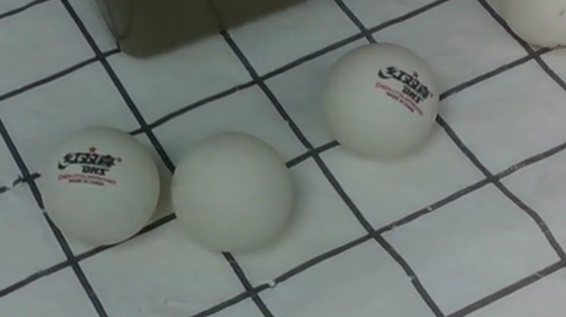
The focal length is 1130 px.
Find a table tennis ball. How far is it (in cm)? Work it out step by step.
Location: (229, 182)
Endpoints: (173, 192), (292, 192)
Size in pixels = 292 - 173 = 119 px
Actual size: about 3.9 cm
Distance = focal length * actual size / size in pixels = 1130 * 3.9 / 119 = 37.0 cm
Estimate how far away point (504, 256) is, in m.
0.374
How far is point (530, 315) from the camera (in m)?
0.361
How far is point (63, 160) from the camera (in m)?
0.362
